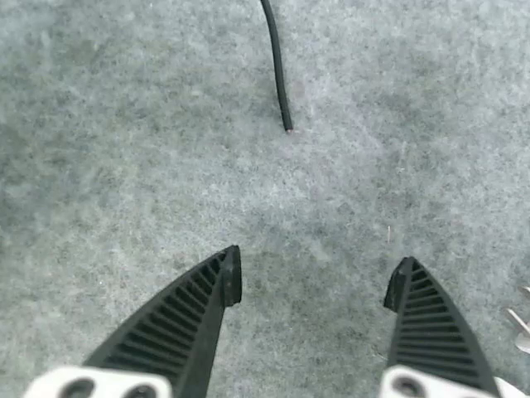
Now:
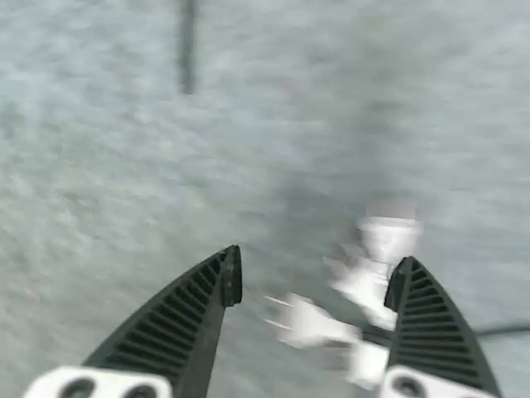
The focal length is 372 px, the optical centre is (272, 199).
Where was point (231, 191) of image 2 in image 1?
[349, 230]
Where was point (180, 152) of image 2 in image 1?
[283, 190]
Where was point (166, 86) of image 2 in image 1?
[260, 117]
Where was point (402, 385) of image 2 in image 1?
on the gripper
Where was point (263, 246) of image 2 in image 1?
hidden
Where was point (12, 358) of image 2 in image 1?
out of view
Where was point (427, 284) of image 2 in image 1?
on the gripper
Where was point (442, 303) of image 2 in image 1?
on the gripper
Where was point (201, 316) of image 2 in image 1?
on the gripper
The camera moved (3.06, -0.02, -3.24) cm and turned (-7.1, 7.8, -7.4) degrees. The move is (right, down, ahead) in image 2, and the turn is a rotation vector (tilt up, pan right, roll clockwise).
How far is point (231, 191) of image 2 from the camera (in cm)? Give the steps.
Same point in image 1: (349, 230)
Lens distortion: small
With the camera's turn undone = (349, 230) rotated by (7.1, -7.8, 7.4) degrees = (296, 190)
Parallax in x = 296 - 231 = 65 px
Pixels from centre = 296 - 272 = 24 px
Depth = (focal length * move right - pixels from centre * move ahead) / parallax = (372 * 3.06 - 24 * (-3.24)) / 65 = (1138.32 - (-77.76)) / 65 = 1216.08 / 65 = 18.7 cm
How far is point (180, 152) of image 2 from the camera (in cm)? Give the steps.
Same point in image 1: (283, 190)
Lens distortion: small
With the camera's turn undone = (283, 190) rotated by (7.1, -7.8, 7.4) degrees = (236, 142)
Parallax in x = 236 - 180 = 56 px
Pixels from centre = 236 - 272 = -36 px
Depth = (focal length * move right - pixels from centre * move ahead) / parallax = (372 * 3.06 - (-36) * (-3.24)) / 56 = (1138.32 - 116.64) / 56 = 1021.68 / 56 = 18.2 cm
